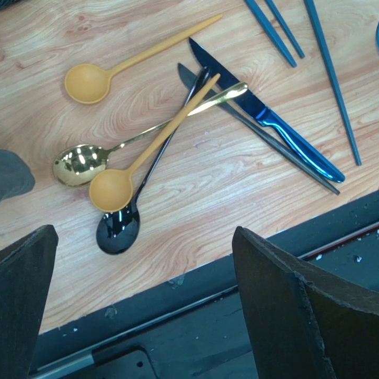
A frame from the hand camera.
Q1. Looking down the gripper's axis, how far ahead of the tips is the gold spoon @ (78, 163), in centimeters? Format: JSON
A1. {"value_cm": 14.2}

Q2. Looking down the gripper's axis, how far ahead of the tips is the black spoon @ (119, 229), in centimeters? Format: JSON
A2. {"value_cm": 10.0}

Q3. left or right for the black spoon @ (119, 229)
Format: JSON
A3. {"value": "left"}

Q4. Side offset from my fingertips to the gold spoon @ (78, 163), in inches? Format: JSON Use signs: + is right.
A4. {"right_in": -2.5}

